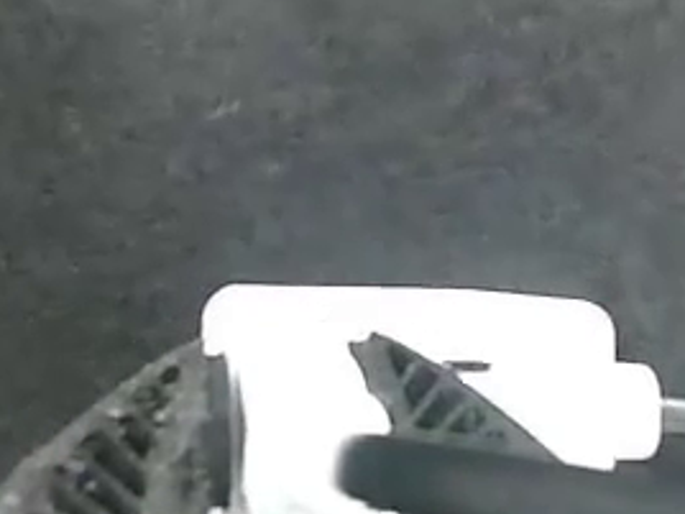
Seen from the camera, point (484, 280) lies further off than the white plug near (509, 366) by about 2.2 centimetres.
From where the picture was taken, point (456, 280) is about 15.4 centimetres away.
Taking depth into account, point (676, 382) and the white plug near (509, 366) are 3.6 centimetres apart.
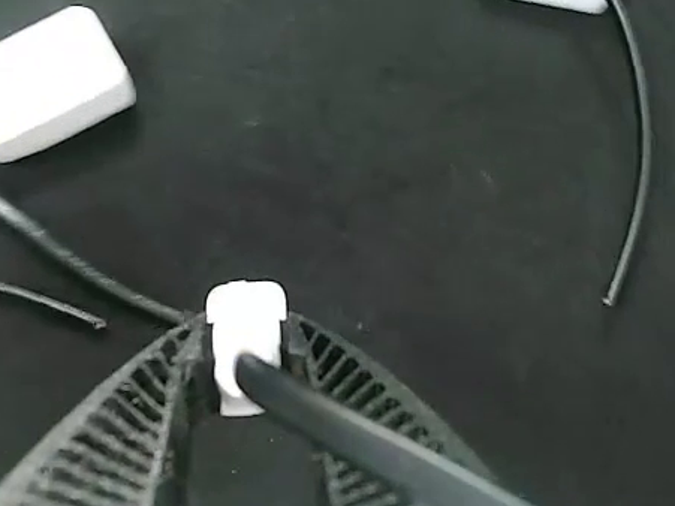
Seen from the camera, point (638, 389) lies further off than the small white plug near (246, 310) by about 8.5 centimetres.
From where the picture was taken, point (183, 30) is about 22.6 centimetres away.
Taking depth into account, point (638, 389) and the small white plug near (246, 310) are 14.1 centimetres apart.
